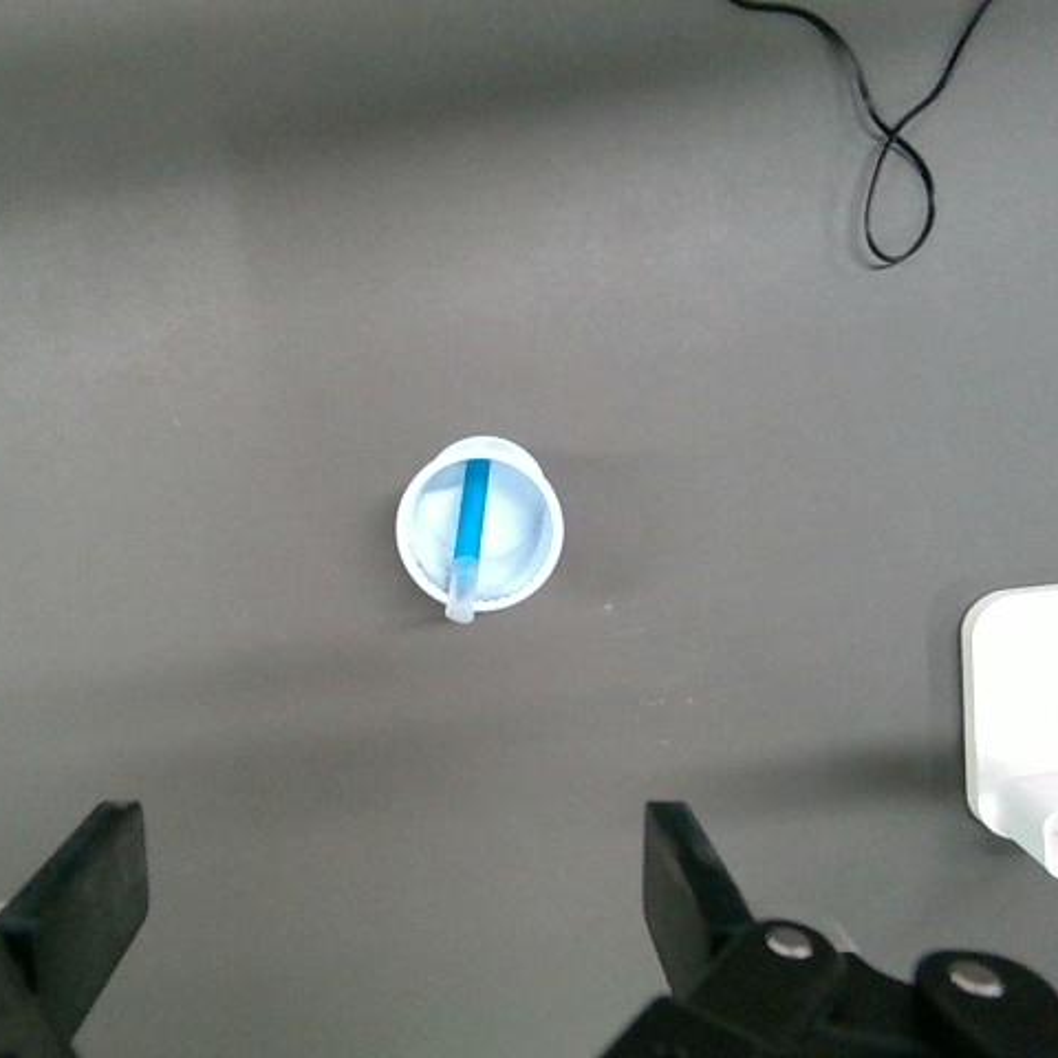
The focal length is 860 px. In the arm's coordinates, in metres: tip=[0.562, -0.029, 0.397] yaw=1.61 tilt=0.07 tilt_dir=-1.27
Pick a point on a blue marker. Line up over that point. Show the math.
Blue marker: pixel (479, 468)
Going straight down, the gripper lands at: (448, 562)
Offset right in the picture ≈ 0.018 m
Offset up in the picture ≈ 0.051 m
Picture right, in the arm's axes = (cos(yaw), sin(yaw)) = (cos(1.61), sin(1.61)) = (-0.039, 0.999)
Picture up, in the arm's axes = (-sin(yaw), cos(yaw)) = (-0.999, -0.039)
Move = offset right * picture right + offset up * picture up = 0.018 * (-0.039, 0.999) + 0.051 * (-0.999, -0.039) = (-0.052, 0.016) m
New position = tip + move = (0.562, -0.029) + (-0.052, 0.016) = (0.510, -0.013) m
Distance to move = sqrt((-0.052)^2 + 0.016^2) = 0.054 m
Already lined up (within 0.02 m)? 0.054 >= 0.02, so no
